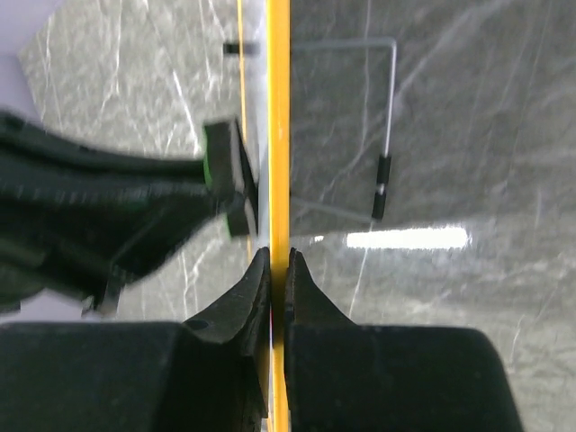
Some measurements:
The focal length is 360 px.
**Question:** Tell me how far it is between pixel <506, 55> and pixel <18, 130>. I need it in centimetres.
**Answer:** Around 29.4 cm

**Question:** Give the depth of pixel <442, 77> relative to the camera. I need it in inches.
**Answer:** Around 10.5 in

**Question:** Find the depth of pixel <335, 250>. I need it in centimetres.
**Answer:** Around 37.3 cm

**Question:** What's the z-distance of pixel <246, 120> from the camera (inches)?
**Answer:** Around 15.4 in

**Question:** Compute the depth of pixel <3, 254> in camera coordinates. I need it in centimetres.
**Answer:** Around 15.8 cm

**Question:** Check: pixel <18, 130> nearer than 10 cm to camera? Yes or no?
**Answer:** No

